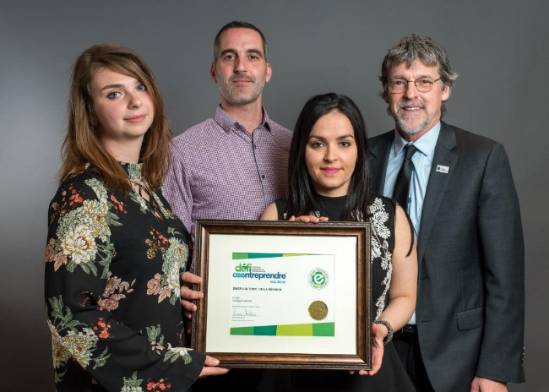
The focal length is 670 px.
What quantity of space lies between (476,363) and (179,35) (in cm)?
311

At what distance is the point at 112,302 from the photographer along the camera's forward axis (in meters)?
2.29

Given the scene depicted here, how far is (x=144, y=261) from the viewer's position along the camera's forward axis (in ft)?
7.59

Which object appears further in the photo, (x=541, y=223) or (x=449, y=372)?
(x=541, y=223)

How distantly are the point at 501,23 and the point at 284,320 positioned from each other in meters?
3.24

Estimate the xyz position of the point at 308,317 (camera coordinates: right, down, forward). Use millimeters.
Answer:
(127, 449, 2484)

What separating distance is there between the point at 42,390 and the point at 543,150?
4.13 metres

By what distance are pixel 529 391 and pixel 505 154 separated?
237cm

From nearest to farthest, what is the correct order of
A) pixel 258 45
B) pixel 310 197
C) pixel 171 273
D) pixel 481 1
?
pixel 171 273, pixel 310 197, pixel 258 45, pixel 481 1

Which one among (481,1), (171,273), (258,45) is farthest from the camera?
(481,1)

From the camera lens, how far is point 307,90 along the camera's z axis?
16.1 ft

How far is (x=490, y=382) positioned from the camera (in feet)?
10.5

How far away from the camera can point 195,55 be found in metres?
4.95

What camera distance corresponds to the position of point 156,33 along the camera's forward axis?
495 cm

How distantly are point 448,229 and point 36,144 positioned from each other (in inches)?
129

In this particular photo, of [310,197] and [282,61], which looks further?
[282,61]

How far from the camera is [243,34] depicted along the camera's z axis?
380 centimetres

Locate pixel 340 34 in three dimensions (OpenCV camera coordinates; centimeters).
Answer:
(48, -118, 488)

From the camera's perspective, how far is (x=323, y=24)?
4.88 m

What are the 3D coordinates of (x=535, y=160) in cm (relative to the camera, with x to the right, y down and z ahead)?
(185, -25, 476)

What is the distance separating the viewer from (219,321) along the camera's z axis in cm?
249

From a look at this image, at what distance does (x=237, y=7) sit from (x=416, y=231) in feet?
8.06

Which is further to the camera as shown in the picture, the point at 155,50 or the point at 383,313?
the point at 155,50
